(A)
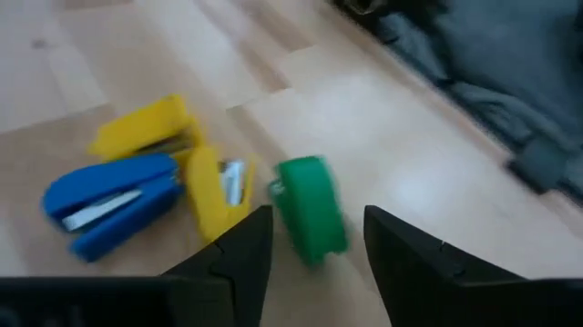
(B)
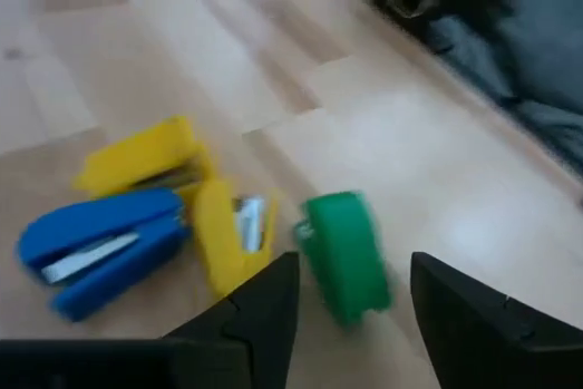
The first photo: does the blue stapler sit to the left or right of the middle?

left

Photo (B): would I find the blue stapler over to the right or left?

left

